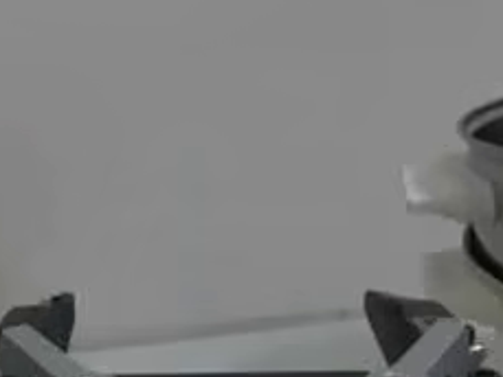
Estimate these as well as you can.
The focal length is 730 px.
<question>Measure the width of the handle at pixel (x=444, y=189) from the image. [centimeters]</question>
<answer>~4 centimeters</answer>
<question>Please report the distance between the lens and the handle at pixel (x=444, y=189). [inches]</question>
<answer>~16 inches</answer>
